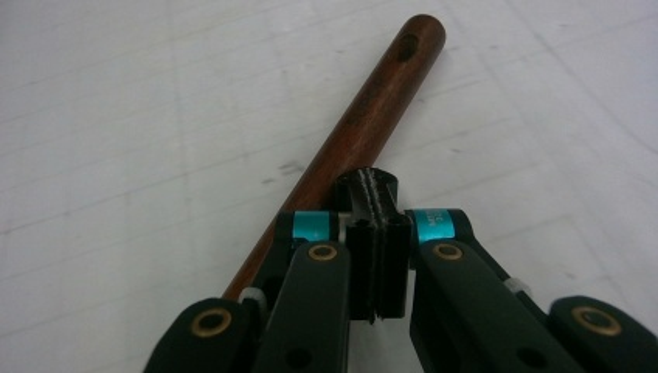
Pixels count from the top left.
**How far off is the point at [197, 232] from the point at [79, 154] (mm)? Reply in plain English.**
Straight-line distance, the point at [79, 154] to the point at [197, 232]: 69 millimetres.

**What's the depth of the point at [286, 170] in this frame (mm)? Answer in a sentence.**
Along the camera's viewing axis, the point at [286, 170] is 124 millimetres out.

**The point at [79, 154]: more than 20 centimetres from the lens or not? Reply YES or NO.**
NO.

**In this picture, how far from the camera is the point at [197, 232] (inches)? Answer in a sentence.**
From the viewpoint of this photo, the point at [197, 232] is 4.6 inches away.

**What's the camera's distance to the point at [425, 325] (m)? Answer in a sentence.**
Measured from the camera, the point at [425, 325] is 0.067 metres away.

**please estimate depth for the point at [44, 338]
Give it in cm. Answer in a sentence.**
The point at [44, 338] is at a depth of 10.8 centimetres.

